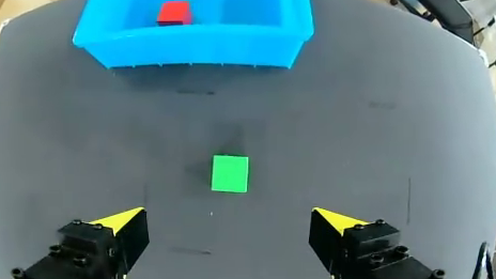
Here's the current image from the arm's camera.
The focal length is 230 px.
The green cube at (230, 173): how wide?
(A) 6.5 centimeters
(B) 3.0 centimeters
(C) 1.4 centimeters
(B) 3.0 centimeters
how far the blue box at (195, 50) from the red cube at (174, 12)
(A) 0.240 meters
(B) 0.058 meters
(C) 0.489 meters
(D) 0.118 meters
(B) 0.058 meters
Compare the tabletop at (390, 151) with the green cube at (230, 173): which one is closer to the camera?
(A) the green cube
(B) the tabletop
(A) the green cube
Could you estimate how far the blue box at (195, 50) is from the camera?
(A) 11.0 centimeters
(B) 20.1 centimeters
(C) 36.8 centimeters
(B) 20.1 centimeters
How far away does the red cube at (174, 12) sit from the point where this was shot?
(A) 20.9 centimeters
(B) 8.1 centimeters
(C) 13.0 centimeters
(A) 20.9 centimeters
